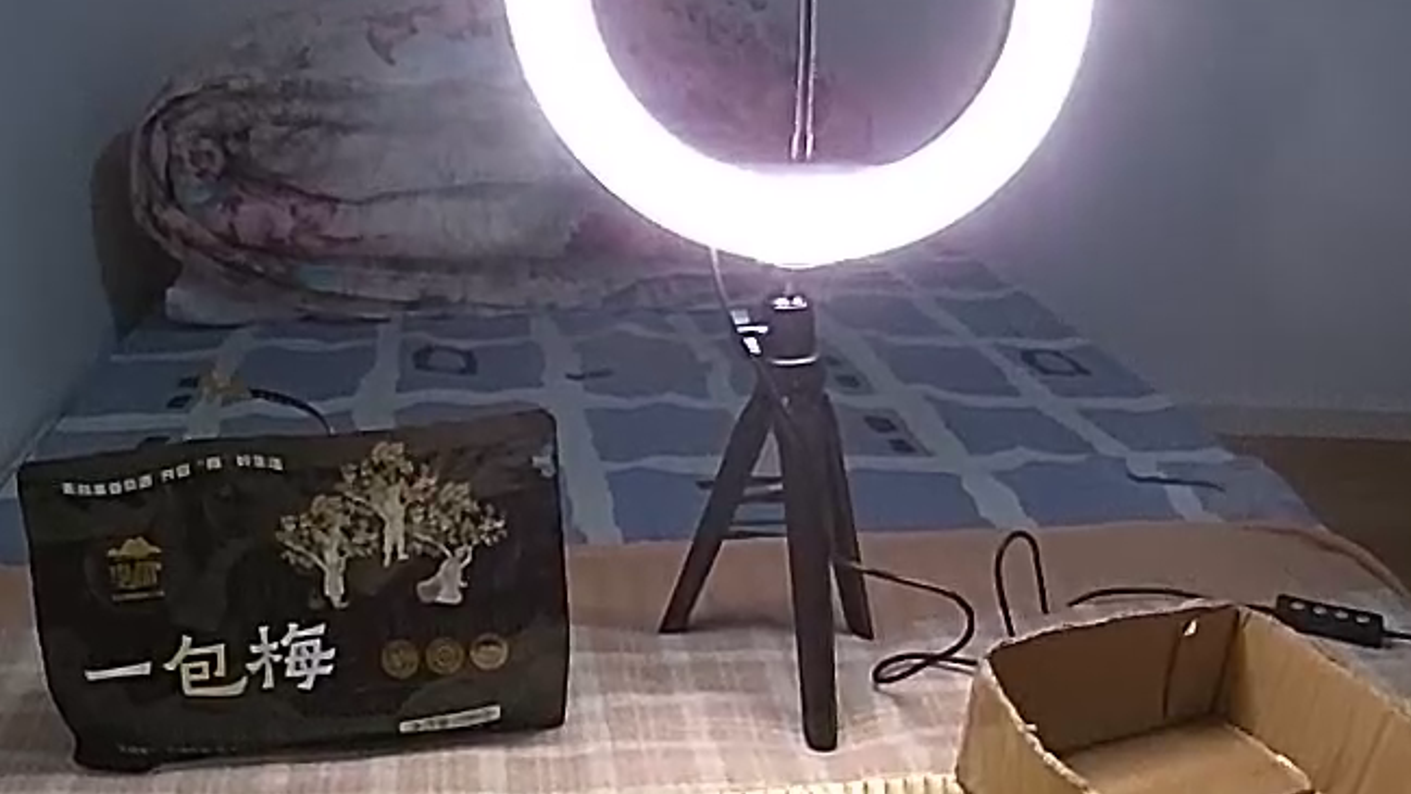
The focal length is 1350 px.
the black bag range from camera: 578mm.
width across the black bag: 141mm.
